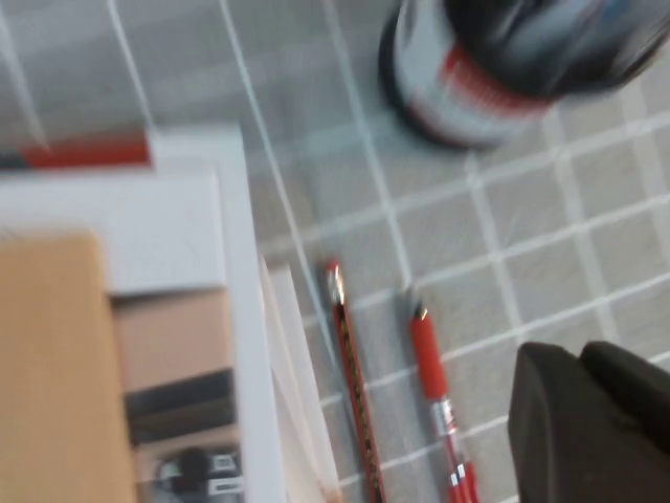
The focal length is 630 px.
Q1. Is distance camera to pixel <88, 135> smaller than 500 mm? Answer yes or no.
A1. yes

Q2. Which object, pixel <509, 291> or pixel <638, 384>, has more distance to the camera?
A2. Looks like pixel <509, 291>.

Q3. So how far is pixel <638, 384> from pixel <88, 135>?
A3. Roughly 266 mm in a straight line.

